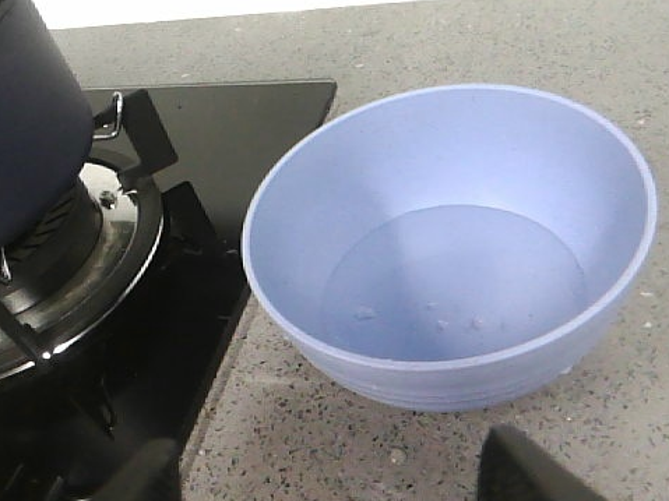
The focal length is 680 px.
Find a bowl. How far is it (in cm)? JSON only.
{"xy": [446, 244], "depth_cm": 31.9}
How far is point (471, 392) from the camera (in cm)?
22.0
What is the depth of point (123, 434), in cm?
30.2
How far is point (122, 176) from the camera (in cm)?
39.3
